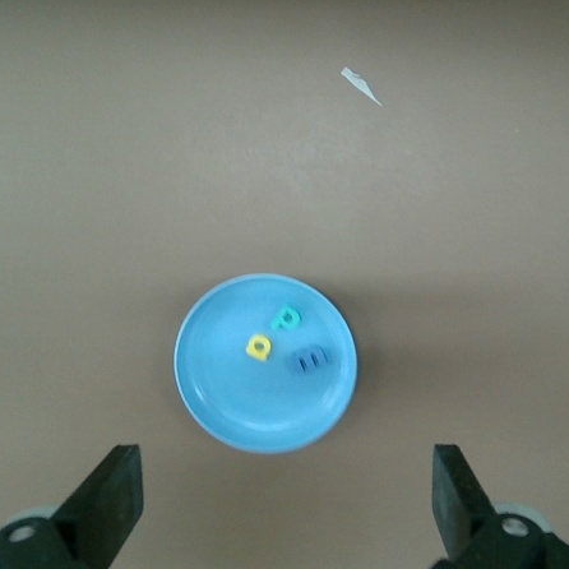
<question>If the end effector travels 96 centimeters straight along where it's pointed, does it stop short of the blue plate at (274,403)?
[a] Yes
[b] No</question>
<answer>b</answer>
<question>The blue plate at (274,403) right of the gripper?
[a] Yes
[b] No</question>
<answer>b</answer>
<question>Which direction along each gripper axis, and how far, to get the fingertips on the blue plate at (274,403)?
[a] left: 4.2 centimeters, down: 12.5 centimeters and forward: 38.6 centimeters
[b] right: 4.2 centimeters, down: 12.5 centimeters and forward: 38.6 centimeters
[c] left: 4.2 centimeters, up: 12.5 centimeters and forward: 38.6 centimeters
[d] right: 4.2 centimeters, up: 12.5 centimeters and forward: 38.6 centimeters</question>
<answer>a</answer>
